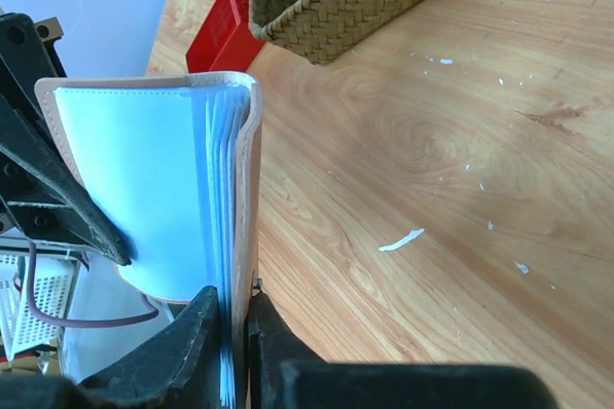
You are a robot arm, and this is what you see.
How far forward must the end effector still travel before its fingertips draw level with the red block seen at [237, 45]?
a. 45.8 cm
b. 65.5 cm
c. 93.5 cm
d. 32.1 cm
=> d
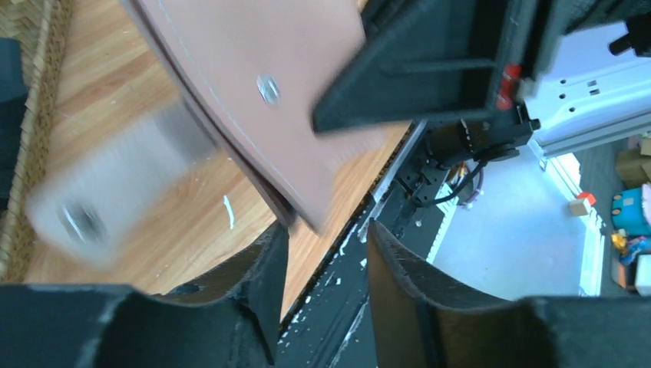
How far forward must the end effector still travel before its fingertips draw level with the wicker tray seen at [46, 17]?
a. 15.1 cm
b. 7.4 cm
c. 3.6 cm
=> a
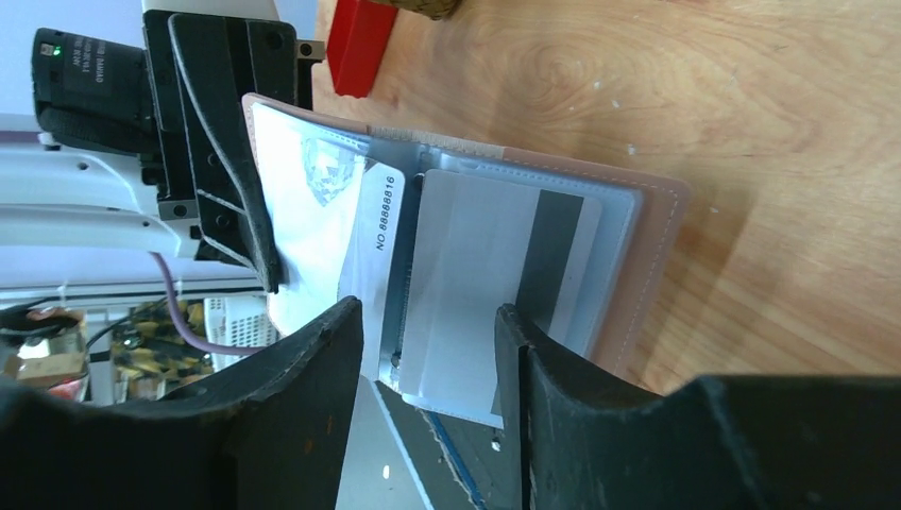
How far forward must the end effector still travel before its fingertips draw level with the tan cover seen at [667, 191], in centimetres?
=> 1.8 cm
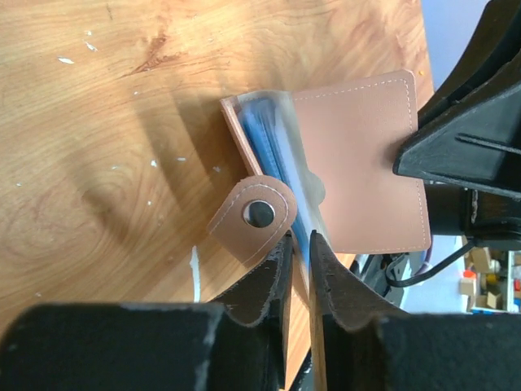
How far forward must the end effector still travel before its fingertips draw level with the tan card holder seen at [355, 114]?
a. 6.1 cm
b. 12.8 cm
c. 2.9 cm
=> a
